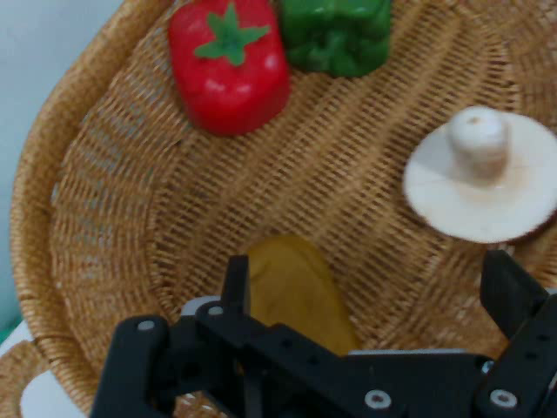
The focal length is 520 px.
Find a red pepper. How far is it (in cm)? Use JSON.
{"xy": [229, 64], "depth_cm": 28.2}
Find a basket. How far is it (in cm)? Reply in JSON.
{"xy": [97, 209], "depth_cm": 31.1}
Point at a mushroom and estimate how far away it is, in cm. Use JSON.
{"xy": [480, 178], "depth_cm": 25.8}
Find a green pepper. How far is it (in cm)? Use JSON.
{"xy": [336, 34], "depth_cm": 30.3}
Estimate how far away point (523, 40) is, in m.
0.33
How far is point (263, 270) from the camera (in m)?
0.25
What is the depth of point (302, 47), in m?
0.31
